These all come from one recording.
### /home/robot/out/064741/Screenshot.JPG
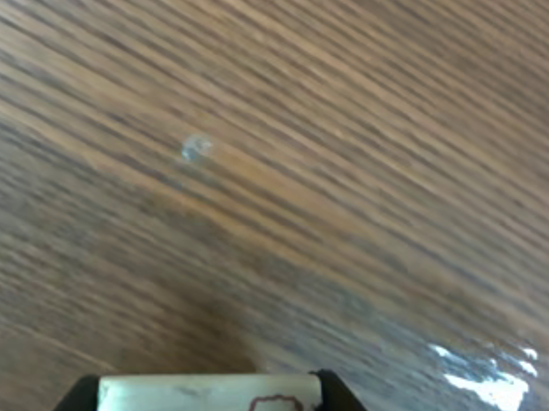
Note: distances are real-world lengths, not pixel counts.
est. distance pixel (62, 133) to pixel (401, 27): 3 in
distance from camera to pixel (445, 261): 5 in
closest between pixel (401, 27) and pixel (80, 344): pixel (80, 344)
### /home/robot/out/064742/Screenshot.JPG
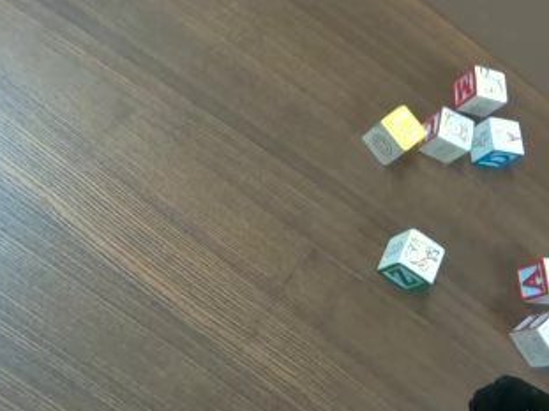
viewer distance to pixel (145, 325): 14 in
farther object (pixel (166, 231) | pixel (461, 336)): pixel (461, 336)
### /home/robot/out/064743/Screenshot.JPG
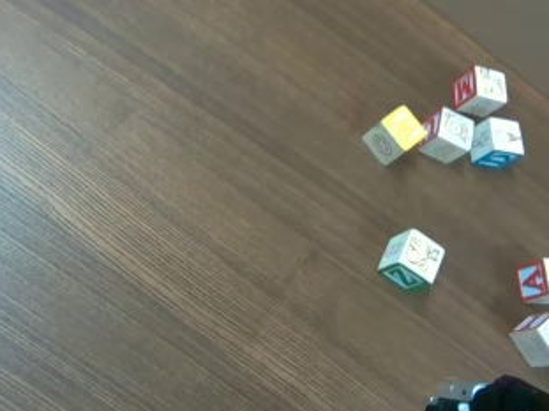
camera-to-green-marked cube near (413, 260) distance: 16 in
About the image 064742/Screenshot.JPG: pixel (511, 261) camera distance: 19 in
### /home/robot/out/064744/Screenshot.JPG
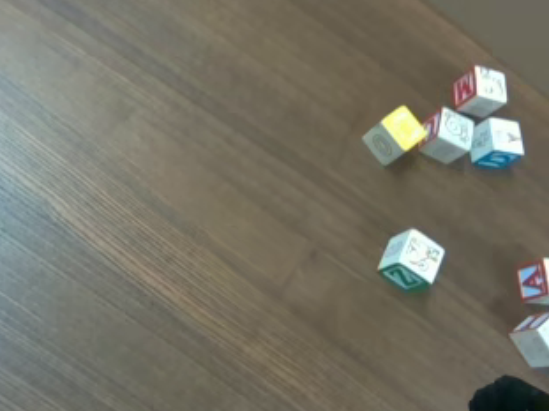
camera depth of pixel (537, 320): 18 in
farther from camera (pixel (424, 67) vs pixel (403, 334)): pixel (424, 67)
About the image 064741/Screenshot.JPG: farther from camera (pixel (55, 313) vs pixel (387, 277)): pixel (387, 277)
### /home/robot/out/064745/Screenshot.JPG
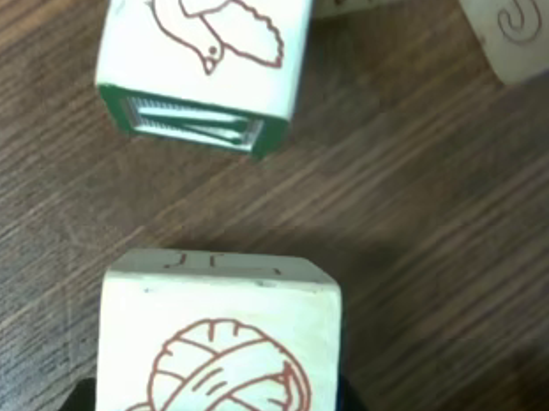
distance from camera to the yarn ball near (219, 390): 3 in
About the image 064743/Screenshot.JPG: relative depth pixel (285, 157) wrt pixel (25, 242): 4 in
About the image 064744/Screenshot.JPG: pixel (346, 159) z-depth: 18 in
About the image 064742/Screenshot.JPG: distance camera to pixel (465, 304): 18 in
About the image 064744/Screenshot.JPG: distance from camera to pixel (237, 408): 14 in
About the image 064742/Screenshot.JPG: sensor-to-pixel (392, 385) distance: 16 in
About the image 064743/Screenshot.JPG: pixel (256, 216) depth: 16 in
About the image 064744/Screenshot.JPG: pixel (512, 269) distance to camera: 19 in
